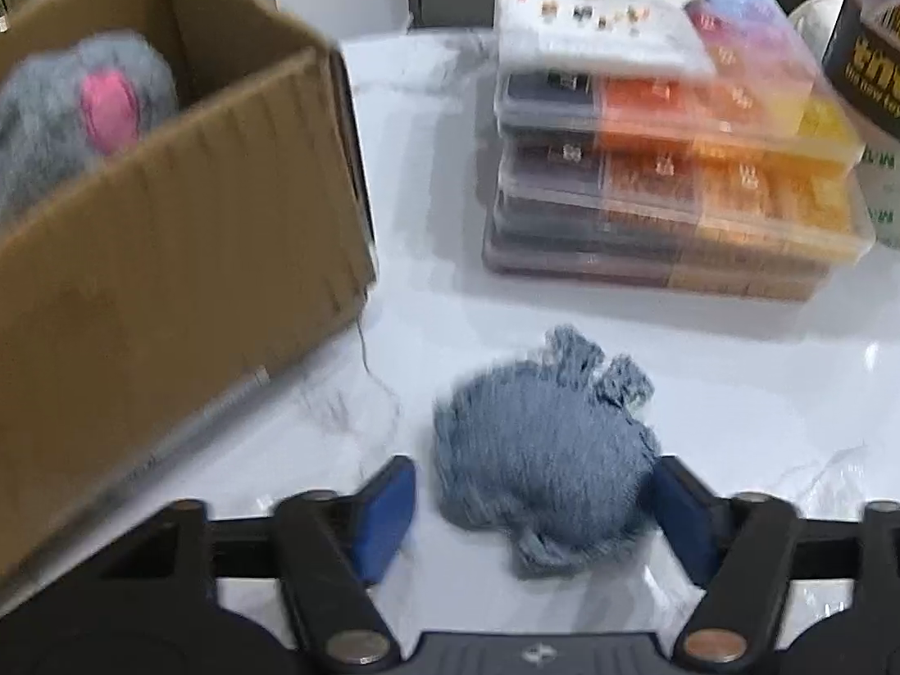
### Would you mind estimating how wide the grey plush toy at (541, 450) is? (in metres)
0.061 metres

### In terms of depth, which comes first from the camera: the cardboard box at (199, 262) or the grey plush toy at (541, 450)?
the cardboard box

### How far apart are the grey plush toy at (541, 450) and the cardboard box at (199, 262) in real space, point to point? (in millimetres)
98 millimetres

